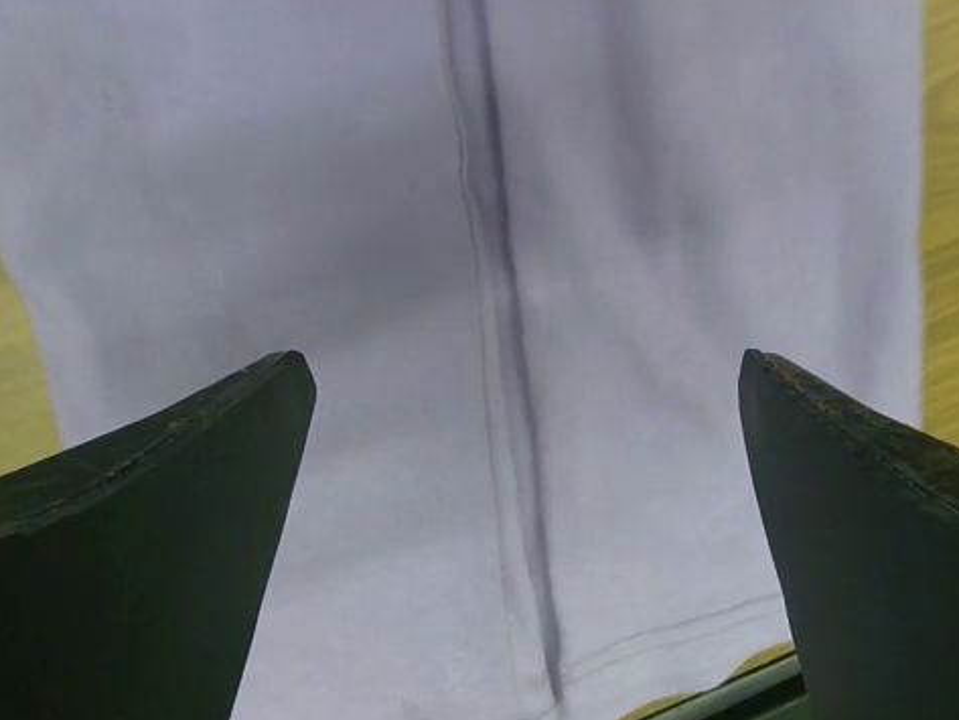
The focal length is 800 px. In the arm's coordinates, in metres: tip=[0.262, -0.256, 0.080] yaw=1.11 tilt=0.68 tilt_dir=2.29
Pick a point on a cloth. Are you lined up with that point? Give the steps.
Cloth: at (497, 98)
Where the gripper would land if lowered straight down: (463, 281)
Offset right in the picture ~ 0.010 m
Offset up in the picture ~ 0.046 m
Picture right, in the arm's axes = (cos(yaw), sin(yaw)) = (cos(1.11), sin(1.11)) = (0.445, 0.896)
Picture up, in the arm's axes = (-sin(yaw), cos(yaw)) = (-0.896, 0.445)
Move = offset right * picture right + offset up * picture up = 0.010 * (0.445, 0.896) + 0.046 * (-0.896, 0.445) = (-0.037, 0.029) m
Target = tip + move = (0.262, -0.256) + (-0.037, 0.029) = (0.225, -0.227) m
Length of the move = sqrt((-0.037)**2 + 0.029**2) = 0.047 m
Lined up (within 0.02 m)? 0.047 >= 0.02, so no
